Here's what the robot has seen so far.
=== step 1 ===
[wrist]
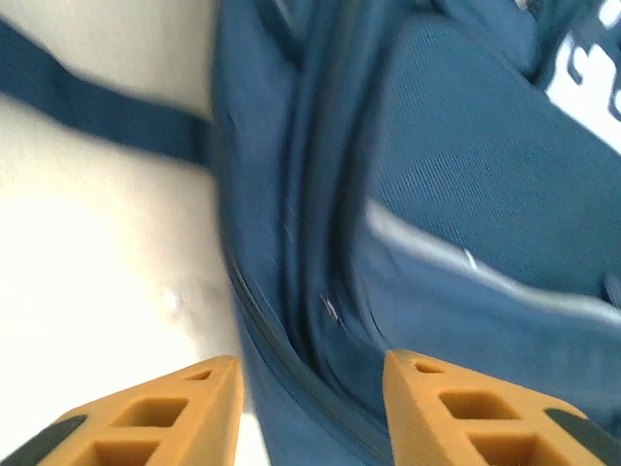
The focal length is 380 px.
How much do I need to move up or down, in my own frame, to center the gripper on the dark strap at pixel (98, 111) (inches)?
up by 1.9 inches

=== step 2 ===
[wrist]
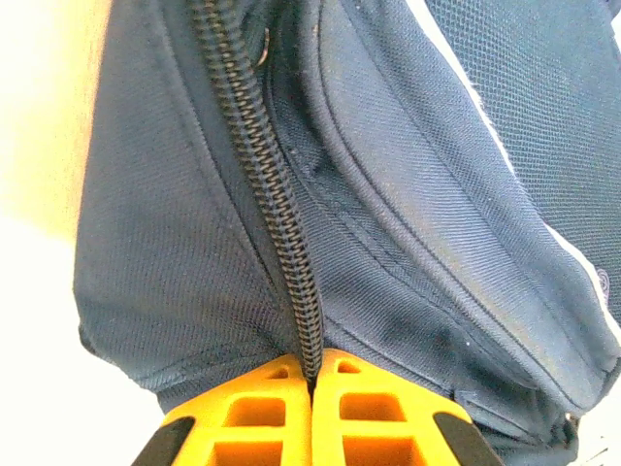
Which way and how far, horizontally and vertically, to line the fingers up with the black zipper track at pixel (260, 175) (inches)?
left by 0.4 inches / up by 2.0 inches

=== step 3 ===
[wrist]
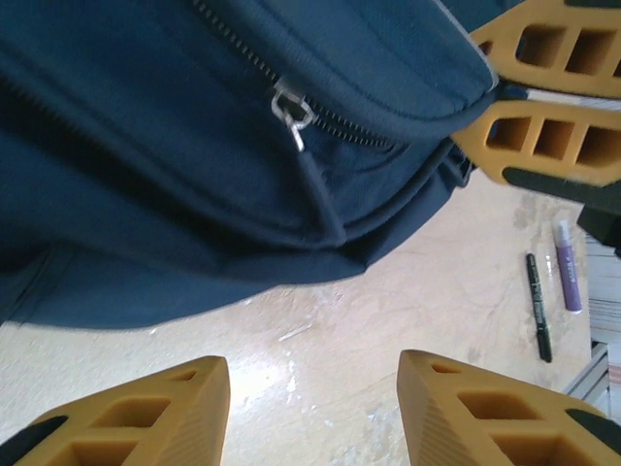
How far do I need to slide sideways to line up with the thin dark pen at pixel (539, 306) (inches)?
right by 10.3 inches

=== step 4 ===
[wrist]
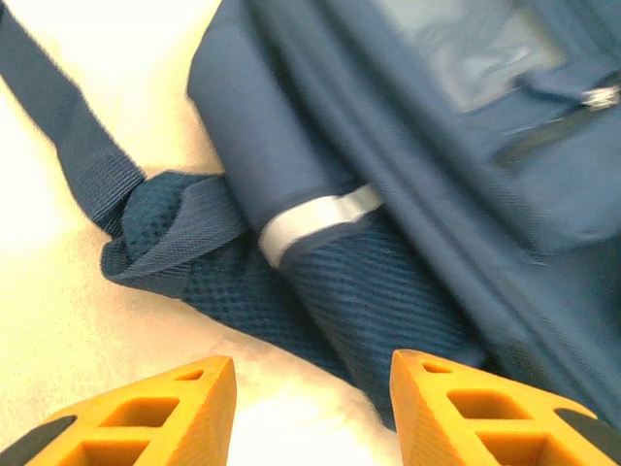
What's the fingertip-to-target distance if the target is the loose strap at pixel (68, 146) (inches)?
5.3 inches

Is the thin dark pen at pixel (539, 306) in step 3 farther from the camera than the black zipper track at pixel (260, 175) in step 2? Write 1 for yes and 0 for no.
1

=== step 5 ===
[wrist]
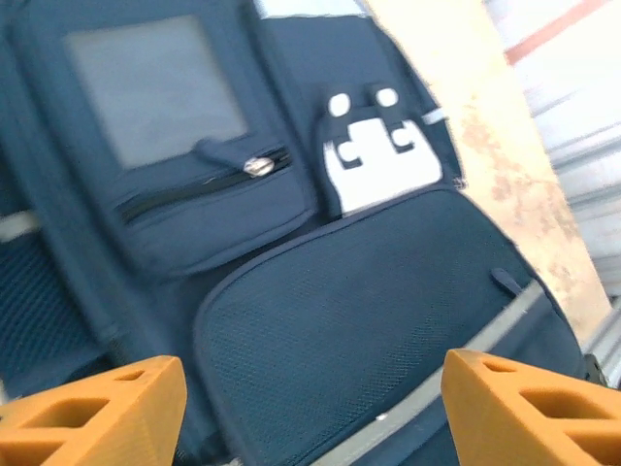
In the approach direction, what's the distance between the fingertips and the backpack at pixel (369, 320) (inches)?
4.4 inches

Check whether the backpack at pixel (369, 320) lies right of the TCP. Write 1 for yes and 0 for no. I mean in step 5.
1

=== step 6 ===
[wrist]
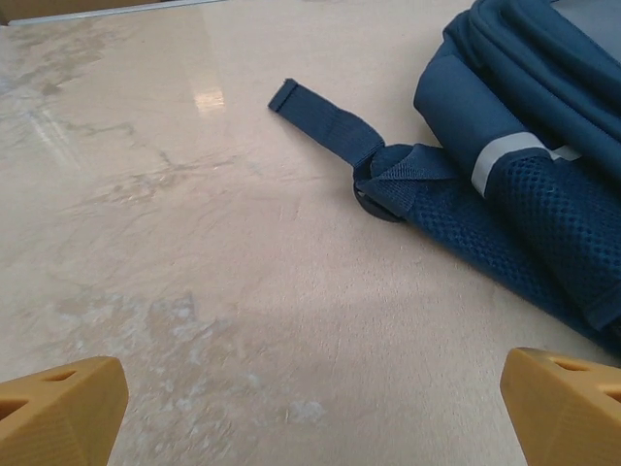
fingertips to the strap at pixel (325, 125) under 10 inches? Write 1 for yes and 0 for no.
1

